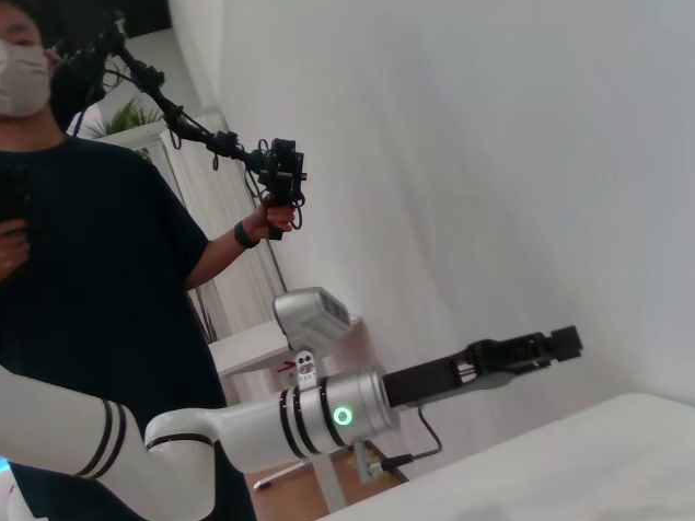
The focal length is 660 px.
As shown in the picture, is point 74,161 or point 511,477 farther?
point 74,161

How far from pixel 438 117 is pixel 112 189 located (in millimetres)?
616

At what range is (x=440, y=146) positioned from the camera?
112.0 cm

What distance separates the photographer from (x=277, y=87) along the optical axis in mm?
2009

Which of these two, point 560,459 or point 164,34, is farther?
point 164,34

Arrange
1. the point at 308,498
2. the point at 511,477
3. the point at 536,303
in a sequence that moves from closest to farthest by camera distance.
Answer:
the point at 511,477 → the point at 536,303 → the point at 308,498

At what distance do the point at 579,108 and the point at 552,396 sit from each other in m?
0.47

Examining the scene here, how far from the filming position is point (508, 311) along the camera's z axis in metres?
1.07

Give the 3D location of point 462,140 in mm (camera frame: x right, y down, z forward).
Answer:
(181, -189, 1045)

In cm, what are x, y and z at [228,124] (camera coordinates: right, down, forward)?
(-54.7, -62.6, 305.8)

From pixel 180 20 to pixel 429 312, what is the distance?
2.63m

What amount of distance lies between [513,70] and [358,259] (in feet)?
3.13

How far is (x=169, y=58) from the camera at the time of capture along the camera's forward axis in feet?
14.17

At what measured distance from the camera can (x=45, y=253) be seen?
114.0 centimetres

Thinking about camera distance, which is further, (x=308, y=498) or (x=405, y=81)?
(x=308, y=498)

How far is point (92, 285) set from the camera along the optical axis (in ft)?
3.88

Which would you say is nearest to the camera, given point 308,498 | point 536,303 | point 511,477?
point 511,477

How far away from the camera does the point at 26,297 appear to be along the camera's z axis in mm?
1115

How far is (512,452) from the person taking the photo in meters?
0.78

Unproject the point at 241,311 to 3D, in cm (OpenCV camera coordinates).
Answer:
(-55.0, 26.4, 344.1)

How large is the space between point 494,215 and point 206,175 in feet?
8.53

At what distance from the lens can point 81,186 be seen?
1.21 metres

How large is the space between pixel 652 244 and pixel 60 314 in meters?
0.93
